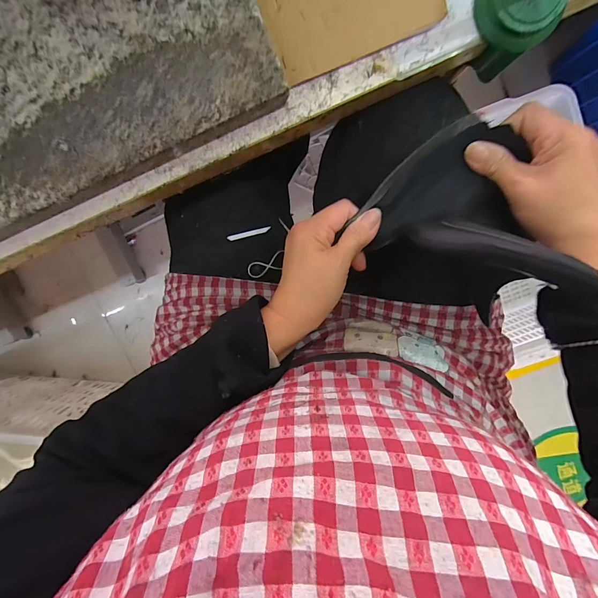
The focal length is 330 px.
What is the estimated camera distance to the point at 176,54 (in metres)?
0.23

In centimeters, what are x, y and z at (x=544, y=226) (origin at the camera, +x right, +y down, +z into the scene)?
(18.9, -5.6, 25.5)

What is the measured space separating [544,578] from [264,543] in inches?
4.32

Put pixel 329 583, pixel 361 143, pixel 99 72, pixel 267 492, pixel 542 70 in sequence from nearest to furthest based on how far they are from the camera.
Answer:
pixel 329 583
pixel 267 492
pixel 99 72
pixel 361 143
pixel 542 70

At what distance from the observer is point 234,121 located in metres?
0.25

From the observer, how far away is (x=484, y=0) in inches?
9.31

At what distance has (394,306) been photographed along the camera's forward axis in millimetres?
344

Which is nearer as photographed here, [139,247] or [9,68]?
[9,68]

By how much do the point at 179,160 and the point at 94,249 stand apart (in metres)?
1.07

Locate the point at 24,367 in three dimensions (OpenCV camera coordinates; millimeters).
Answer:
(-937, 235, 1128)

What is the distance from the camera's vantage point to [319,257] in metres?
0.27

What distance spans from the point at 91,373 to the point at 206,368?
1.11 meters

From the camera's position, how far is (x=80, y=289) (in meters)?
1.20

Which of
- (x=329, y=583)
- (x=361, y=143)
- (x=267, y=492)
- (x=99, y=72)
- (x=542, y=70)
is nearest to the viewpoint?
(x=329, y=583)

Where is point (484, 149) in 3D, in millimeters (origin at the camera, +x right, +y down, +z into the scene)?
(156, -126, 278)

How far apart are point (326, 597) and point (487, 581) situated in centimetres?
6.0

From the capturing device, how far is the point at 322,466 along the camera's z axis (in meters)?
0.15

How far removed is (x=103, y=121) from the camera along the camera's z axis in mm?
243

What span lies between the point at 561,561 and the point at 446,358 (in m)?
0.19

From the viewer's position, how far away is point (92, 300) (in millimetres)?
1104

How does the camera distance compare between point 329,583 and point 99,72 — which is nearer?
point 329,583

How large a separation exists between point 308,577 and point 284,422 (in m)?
0.08

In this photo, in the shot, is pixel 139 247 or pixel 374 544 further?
pixel 139 247
